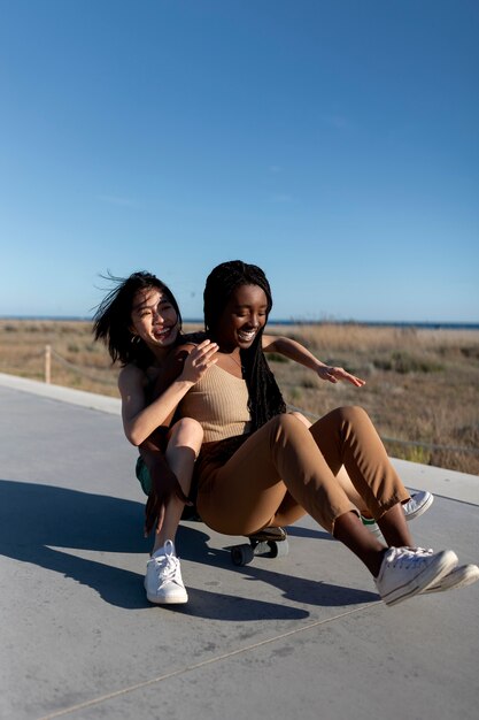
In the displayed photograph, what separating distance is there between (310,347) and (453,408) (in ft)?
31.0

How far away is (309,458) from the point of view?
2248mm

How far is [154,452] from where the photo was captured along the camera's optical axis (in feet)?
8.61

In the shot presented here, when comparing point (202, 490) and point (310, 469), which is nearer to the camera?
point (310, 469)

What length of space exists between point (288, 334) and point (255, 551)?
66.6 feet

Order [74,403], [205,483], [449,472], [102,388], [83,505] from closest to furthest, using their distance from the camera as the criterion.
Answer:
[205,483] < [83,505] < [449,472] < [74,403] < [102,388]

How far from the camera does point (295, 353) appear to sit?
322 cm

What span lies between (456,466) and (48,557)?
11.7 feet

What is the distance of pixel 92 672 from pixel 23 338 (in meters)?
39.9

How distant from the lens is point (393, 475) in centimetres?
236

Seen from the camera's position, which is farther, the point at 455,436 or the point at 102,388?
the point at 102,388

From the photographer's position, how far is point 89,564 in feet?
9.27

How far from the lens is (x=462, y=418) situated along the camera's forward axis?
8.60 meters

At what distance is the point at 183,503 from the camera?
2561 millimetres

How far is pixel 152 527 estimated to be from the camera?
254cm

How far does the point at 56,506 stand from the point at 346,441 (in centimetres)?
181

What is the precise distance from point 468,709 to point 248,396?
1.39 m

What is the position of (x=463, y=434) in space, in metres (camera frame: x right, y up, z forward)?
(2.27, -0.75, 7.36)

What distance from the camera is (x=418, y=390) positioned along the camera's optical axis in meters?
13.1

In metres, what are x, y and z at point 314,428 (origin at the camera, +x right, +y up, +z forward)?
(0.27, -0.24, 2.59)

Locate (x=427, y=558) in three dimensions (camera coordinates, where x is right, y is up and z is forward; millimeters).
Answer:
(539, -567, 2084)

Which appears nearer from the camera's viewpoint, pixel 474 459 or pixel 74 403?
pixel 474 459

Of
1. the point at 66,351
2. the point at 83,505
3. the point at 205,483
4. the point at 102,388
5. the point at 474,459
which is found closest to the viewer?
the point at 205,483
